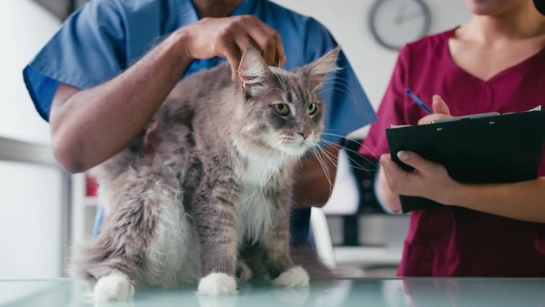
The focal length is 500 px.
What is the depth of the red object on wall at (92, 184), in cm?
329.3
